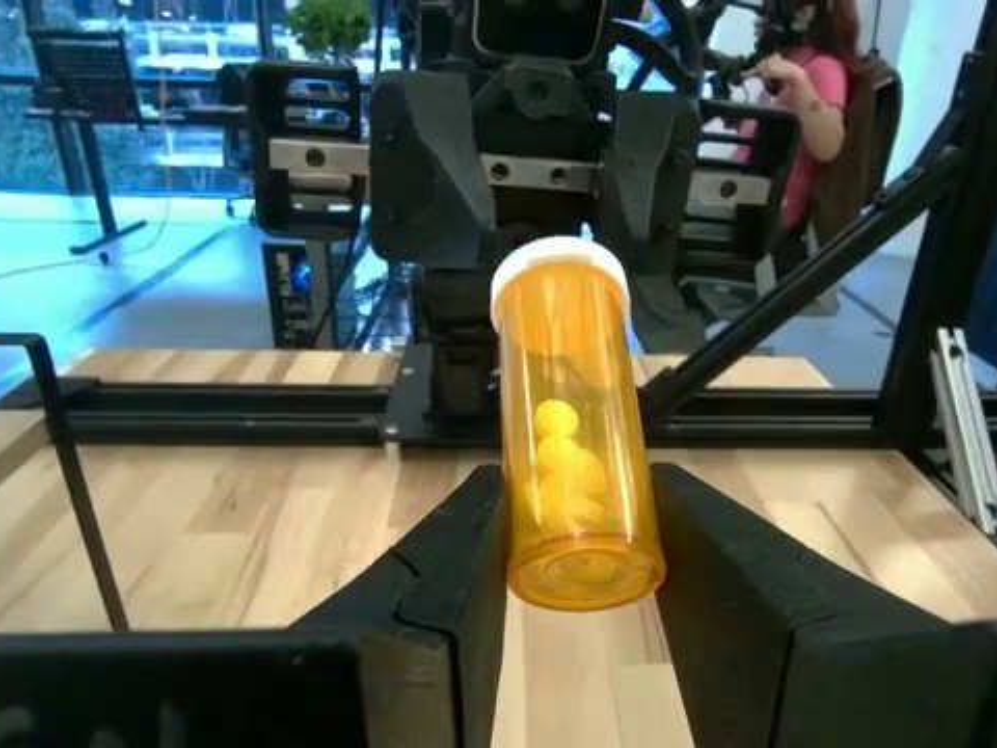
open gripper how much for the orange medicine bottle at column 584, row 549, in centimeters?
About 2.1 cm
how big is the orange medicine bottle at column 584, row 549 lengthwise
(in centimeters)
About 6.3 cm
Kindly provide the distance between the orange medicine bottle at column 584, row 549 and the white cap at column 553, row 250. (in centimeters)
About 5.5 cm
